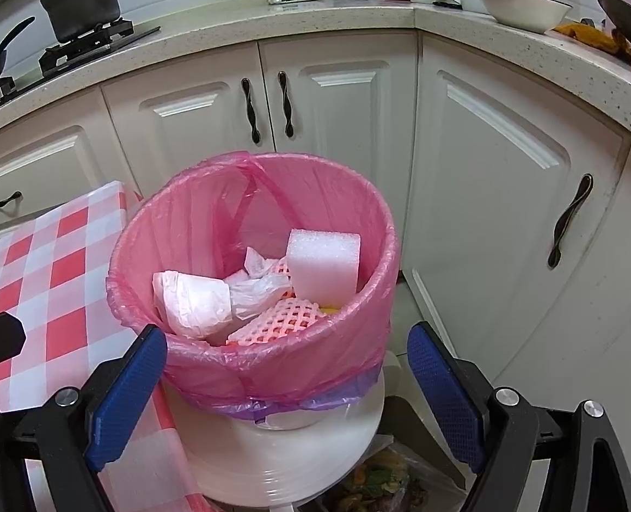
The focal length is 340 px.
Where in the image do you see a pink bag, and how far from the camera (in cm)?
(253, 360), 17.8 cm

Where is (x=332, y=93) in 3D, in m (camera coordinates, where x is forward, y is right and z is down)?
(0.568, 0.035, -0.299)

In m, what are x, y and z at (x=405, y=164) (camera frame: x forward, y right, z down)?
(0.702, 0.201, -0.200)

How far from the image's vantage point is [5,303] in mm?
299

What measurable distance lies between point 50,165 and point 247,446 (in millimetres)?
655

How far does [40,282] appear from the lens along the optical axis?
12.79 inches

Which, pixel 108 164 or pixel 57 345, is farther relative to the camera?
pixel 108 164

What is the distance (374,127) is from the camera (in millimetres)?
632

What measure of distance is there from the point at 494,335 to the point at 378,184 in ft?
1.338

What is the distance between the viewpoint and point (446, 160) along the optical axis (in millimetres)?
570

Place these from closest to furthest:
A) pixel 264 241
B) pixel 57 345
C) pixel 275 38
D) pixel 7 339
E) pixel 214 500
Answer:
1. pixel 7 339
2. pixel 57 345
3. pixel 214 500
4. pixel 264 241
5. pixel 275 38

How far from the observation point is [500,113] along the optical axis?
38.5cm

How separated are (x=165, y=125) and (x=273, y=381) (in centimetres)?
53.1

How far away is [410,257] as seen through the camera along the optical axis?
0.862m

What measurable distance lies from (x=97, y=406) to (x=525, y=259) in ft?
1.586

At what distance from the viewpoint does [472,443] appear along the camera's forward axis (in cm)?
6.7

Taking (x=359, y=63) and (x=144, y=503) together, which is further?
(x=359, y=63)

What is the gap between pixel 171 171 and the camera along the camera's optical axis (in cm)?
61.1
